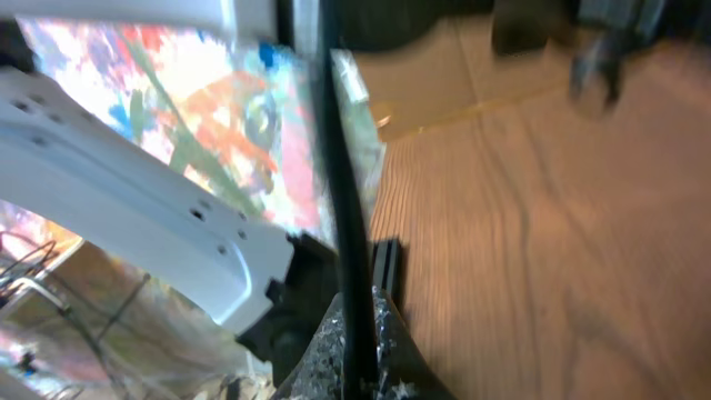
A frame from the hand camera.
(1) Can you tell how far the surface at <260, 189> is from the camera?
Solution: That's 0.959 m.
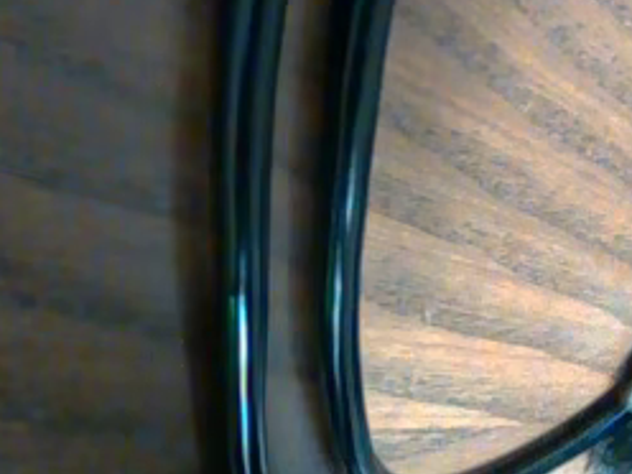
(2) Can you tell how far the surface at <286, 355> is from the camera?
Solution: That's 0.082 m.
